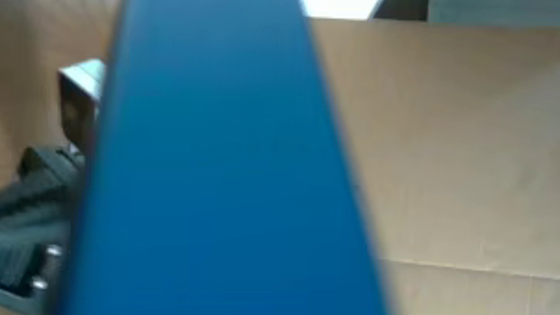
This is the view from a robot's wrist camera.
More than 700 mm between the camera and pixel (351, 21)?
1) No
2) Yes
2

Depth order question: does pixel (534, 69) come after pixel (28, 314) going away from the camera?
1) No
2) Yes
2

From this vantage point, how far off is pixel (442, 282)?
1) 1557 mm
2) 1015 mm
2

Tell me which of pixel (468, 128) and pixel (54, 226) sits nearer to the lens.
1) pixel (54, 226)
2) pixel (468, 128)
1

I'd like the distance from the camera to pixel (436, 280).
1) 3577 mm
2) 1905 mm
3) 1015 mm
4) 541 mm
3

